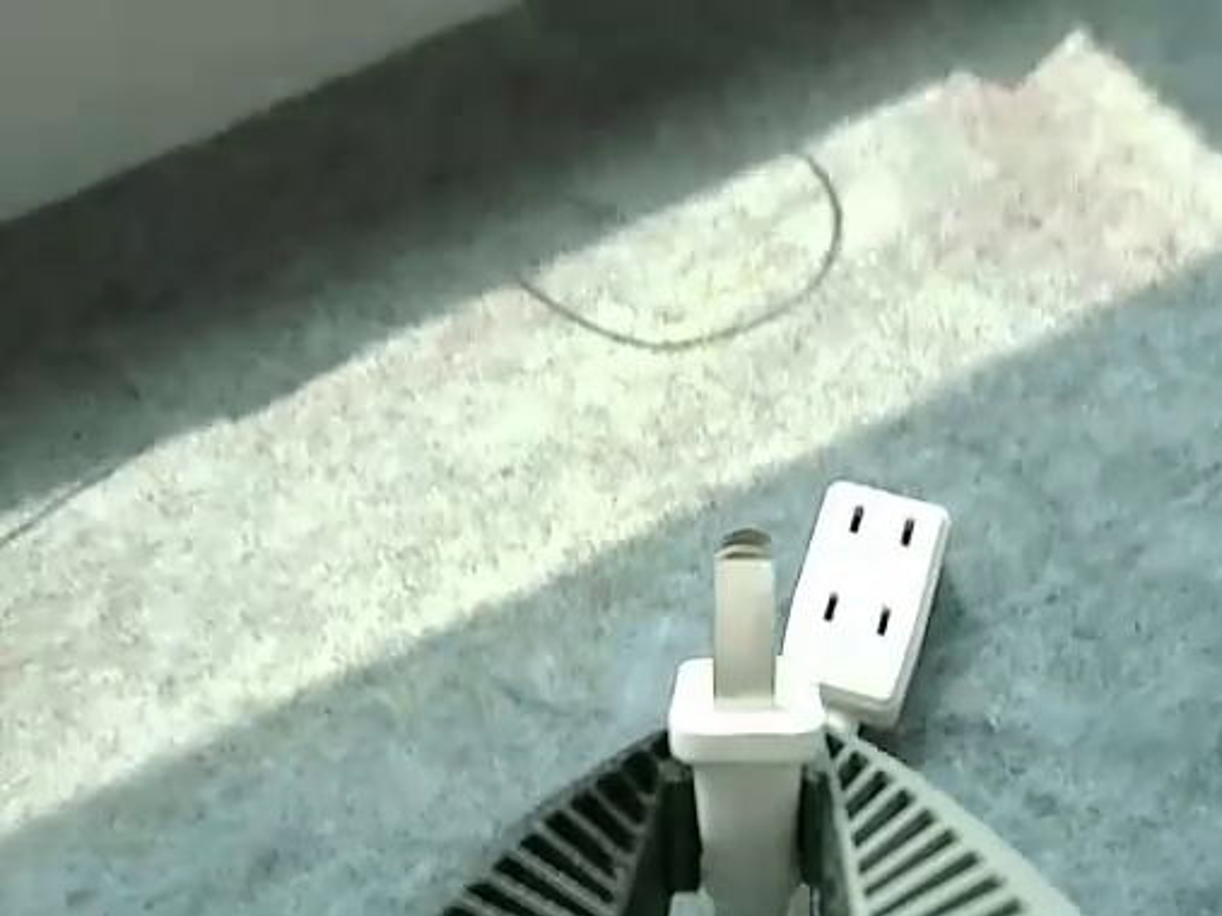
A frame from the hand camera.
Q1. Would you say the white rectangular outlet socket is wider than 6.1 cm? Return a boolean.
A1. false

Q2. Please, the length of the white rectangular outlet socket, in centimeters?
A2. Roughly 5.0 cm at its longest.

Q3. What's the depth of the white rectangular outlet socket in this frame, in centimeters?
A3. 24.0 cm.

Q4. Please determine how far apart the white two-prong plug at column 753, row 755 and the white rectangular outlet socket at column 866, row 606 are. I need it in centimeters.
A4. Somewhere around 12.7 cm.

